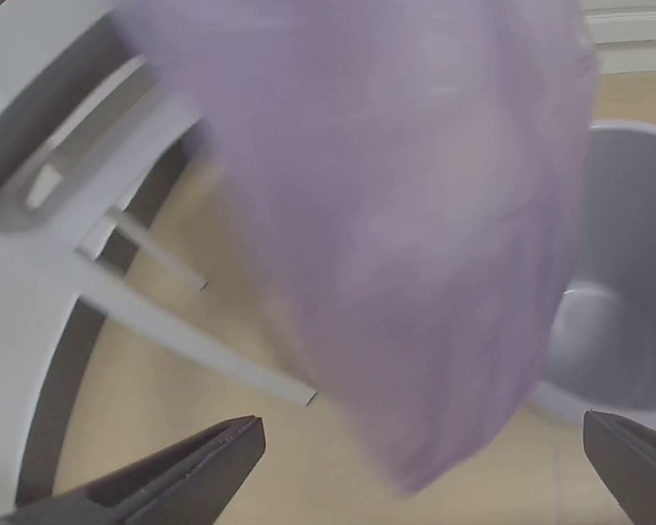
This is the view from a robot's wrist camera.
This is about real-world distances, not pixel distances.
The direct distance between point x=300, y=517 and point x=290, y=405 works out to 6 inches.
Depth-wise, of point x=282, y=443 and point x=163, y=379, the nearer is point x=282, y=443.
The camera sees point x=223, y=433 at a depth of 3 inches.
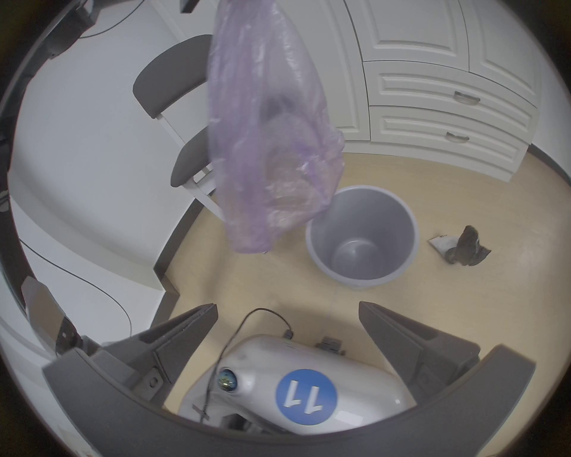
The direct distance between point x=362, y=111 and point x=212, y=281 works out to 41 inches.
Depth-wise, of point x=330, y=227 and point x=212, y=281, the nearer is point x=330, y=227.
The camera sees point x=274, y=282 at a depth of 22 inches.
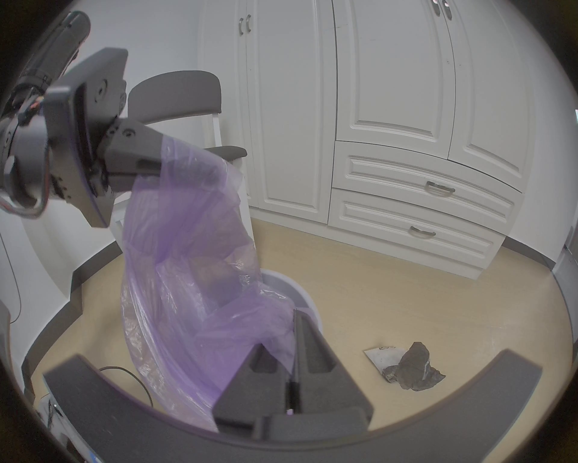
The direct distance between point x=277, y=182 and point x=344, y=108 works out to 17 inches.
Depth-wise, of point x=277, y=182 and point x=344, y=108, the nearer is point x=344, y=108.
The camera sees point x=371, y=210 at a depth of 23 inches.
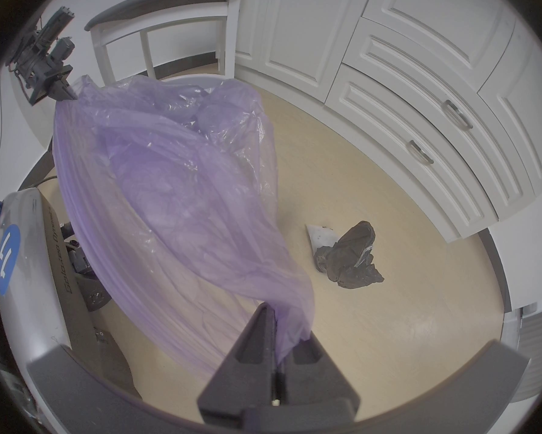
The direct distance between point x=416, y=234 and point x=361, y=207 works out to 10 inches.
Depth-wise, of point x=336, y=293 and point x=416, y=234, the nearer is point x=336, y=293.
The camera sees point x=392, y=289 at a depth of 13 inches.
